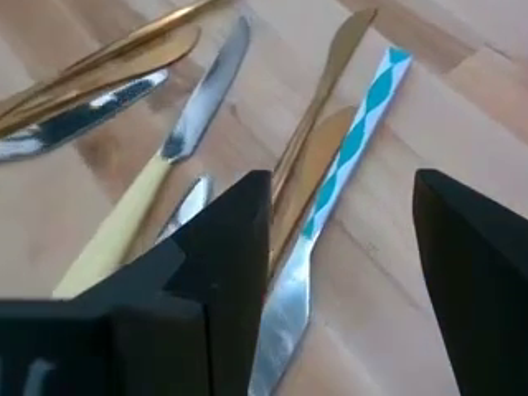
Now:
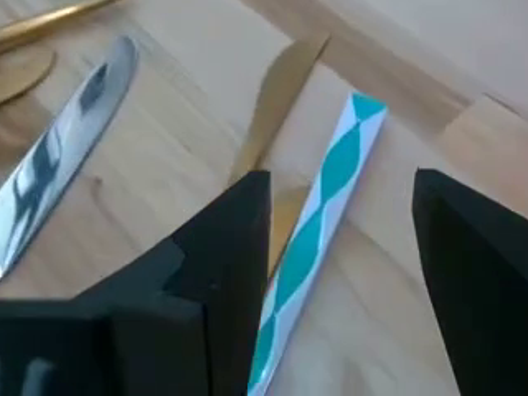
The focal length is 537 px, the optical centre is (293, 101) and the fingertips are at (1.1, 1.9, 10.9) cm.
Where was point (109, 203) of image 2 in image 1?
[241, 118]
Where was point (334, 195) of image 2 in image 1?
[374, 109]
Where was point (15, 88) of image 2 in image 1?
[179, 52]
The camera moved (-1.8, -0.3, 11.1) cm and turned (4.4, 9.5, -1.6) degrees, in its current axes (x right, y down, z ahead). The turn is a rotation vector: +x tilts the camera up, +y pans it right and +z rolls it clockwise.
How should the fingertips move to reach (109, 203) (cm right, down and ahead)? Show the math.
In image 1: (241, 118)
Lens distortion: small
Without the rotation = (241, 118) rotated by (-4.4, -9.5, 1.6) degrees = (147, 158)
Parallax in y = 158 - 203 = -45 px
Pixels from centre = 158 - 101 = 57 px
Depth = (focal length * move down - pixels from centre * move ahead) / parallax = (537 * (-0.3) - 57 * 11.1) / (-45) = (-161.1 - 632.7) / (-45) = -793.8 / (-45) = 17.6 cm
Right of the camera = (x - centre x) * depth / focal length = (109 - 293) * 17.6 / 537 = -6.0 cm
Down from the camera = (y - centre y) * depth / focal length = (203 - 101) * 17.6 / 537 = 3.3 cm
Offset = (right, down, depth) - fingertips = (-6.0, 3.3, 17.6) - (1.1, 1.9, 10.9) = (-7.1, 1.4, 6.7) cm
Between the fingers? no
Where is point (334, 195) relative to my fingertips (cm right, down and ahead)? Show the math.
In image 1: (374, 109)
Lens distortion: small
Without the rotation = (374, 109) rotated by (-4.4, -9.5, 1.6) degrees = (284, 151)
Parallax in x = 284 - 334 = -50 px
Pixels from centre = 284 - 293 = -9 px
Depth = (focal length * move right - pixels from centre * move ahead) / parallax = (537 * (-1.8) - (-9) * 11.1) / (-50) = (-966.6 - (-99.9)) / (-50) = -866.7 / (-50) = 17.3 cm
Right of the camera = (x - centre x) * depth / focal length = (334 - 293) * 17.3 / 537 = 1.3 cm
Down from the camera = (y - centre y) * depth / focal length = (195 - 101) * 17.3 / 537 = 3.0 cm
Offset = (right, down, depth) - fingertips = (1.3, 3.0, 17.3) - (1.1, 1.9, 10.9) = (0.2, 1.1, 6.4) cm
Between the fingers? no
